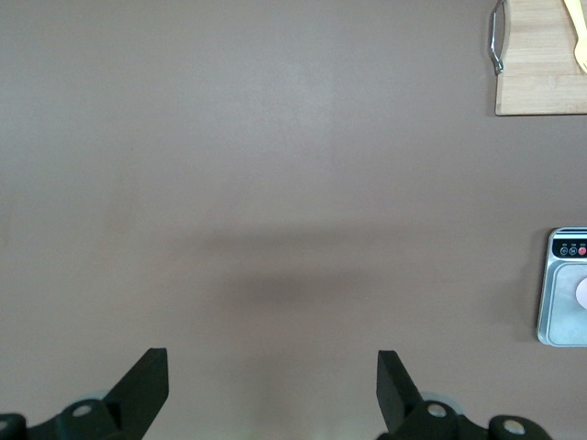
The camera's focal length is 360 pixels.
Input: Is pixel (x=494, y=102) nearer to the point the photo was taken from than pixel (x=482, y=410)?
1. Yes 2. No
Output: 1
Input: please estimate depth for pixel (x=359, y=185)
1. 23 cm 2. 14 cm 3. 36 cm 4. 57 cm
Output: 4
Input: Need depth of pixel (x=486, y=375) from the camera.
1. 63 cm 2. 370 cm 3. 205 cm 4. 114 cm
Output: 1
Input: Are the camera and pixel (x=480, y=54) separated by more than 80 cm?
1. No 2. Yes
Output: 1
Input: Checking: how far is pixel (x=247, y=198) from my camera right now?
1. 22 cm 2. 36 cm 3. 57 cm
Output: 3
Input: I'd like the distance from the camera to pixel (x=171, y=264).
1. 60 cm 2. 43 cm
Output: 1
